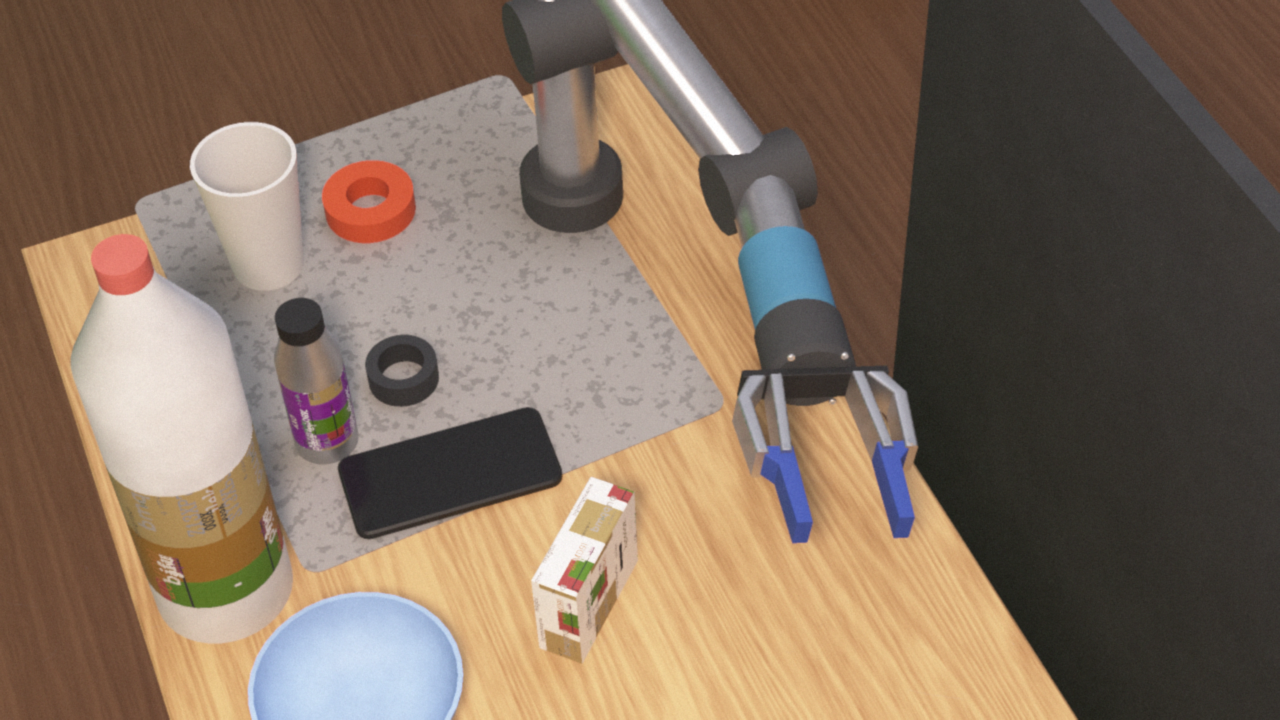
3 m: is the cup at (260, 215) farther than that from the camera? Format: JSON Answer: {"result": false}
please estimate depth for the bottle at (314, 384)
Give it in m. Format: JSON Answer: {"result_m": 1.36}
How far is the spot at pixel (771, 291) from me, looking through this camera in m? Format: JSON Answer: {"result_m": 1.34}
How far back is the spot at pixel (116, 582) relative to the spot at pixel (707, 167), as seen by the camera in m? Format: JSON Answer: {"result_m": 0.88}
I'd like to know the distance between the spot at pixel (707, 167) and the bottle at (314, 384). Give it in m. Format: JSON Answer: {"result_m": 0.30}
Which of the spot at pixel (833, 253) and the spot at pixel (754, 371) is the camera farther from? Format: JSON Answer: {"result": "spot at pixel (833, 253)"}
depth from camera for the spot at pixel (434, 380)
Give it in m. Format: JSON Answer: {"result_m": 1.45}
